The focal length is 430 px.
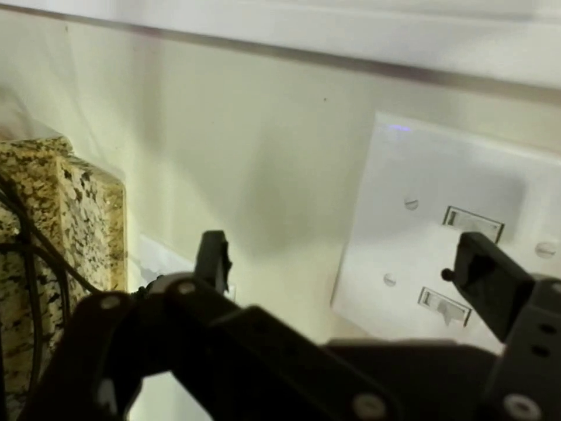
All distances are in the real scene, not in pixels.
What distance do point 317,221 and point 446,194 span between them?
8.1 cm

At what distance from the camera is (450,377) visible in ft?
0.287

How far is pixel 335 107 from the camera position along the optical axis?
0.241 m

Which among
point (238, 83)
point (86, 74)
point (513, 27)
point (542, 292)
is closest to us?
point (542, 292)

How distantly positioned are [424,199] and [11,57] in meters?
0.533

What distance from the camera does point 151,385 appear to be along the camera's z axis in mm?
452

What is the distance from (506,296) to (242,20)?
0.209 meters

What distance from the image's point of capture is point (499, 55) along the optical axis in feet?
0.583

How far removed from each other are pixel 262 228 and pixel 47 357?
0.381 m

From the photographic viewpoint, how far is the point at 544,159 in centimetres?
18.3

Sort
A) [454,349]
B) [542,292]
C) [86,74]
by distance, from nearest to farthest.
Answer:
[454,349] < [542,292] < [86,74]

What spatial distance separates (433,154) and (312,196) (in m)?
0.078

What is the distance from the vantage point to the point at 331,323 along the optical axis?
27.6 cm

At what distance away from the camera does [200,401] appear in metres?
0.107

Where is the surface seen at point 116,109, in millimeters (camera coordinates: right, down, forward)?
(-150, -92, 387)

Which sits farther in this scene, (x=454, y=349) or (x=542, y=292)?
(x=542, y=292)

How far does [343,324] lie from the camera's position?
0.269 metres

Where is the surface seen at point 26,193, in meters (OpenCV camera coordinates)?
(-0.263, -0.018, 0.434)

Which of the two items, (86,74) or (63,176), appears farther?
(63,176)

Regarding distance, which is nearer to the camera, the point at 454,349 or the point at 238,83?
the point at 454,349

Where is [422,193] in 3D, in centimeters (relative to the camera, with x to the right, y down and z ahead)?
(7.1, -0.8, 21.8)

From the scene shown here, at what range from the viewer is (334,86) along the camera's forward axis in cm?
23.9
